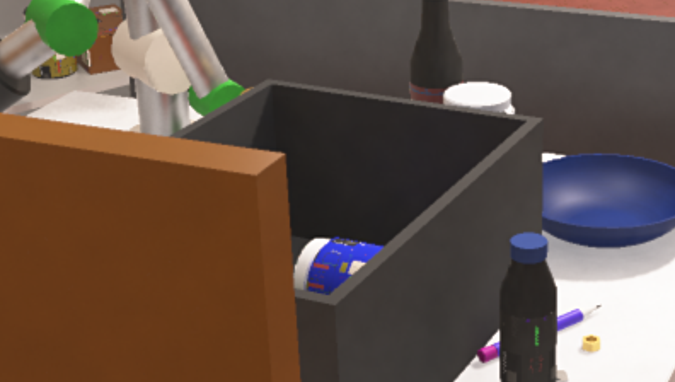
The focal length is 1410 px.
What's the depth of the bottle at <527, 326> in this frame in meters? Format: JSON
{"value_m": 1.13}
What's the depth of the bowl at <614, 200> in this frame in meters? Format: JSON
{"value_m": 1.52}
What's the depth of the spot at pixel <623, 186> in this frame in meters? Format: JSON
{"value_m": 1.53}
What's the depth of the spot at pixel <587, 193> in this frame in meters? Format: JSON
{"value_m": 1.53}
What's the depth of the spot at pixel <438, 7> in this frame in meters? Format: JSON
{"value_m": 1.54}
What's the depth of the spot at pixel <380, 348> in this frame in meters? Format: JSON
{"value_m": 1.07}
What's the distance to the spot at pixel <391, 220> from the camera position in meters? Format: JSON
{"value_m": 1.42}
